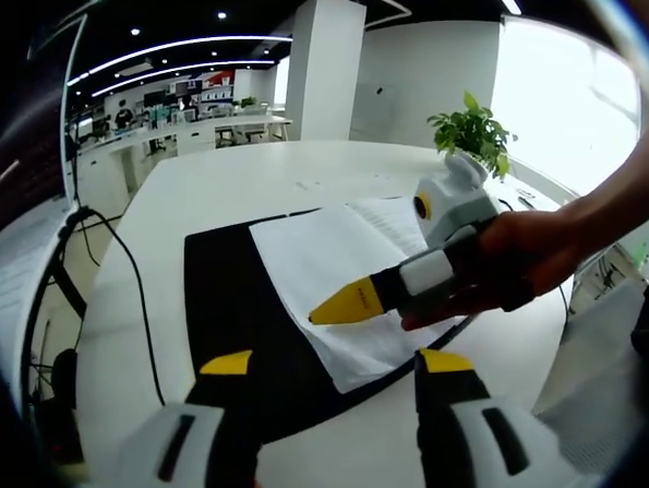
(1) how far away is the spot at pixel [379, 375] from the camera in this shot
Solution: about 7.1 inches
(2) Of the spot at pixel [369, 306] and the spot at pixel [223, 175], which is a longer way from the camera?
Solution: the spot at pixel [223, 175]
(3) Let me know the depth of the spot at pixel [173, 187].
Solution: about 20.1 inches
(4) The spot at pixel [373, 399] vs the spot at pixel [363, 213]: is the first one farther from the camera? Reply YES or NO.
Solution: NO
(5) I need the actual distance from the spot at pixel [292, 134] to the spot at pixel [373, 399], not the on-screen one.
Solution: about 122.9 inches
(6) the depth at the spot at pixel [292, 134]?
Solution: about 110.6 inches
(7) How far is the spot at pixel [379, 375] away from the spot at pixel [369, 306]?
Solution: about 3.1 inches
